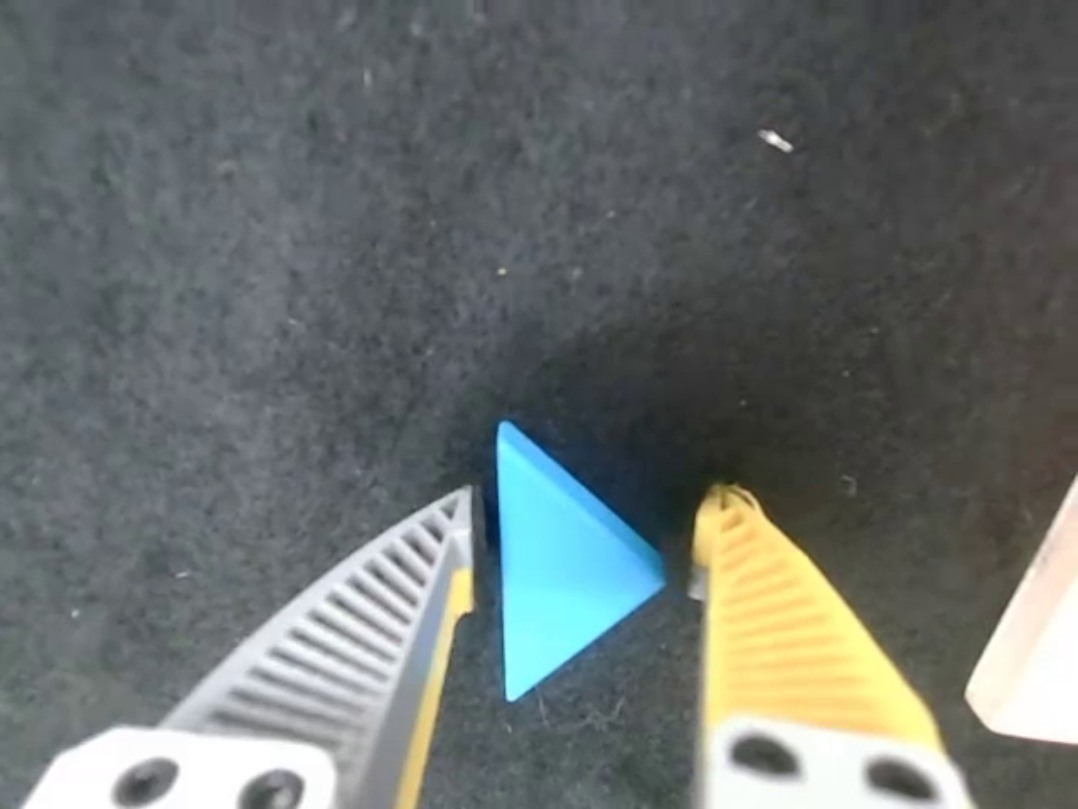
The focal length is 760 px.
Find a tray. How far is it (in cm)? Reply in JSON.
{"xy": [1031, 659], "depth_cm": 11.9}
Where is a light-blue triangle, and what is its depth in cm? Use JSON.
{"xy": [565, 565], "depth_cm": 11.2}
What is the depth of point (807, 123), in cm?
9.3
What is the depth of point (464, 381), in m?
0.106
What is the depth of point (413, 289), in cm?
10.1
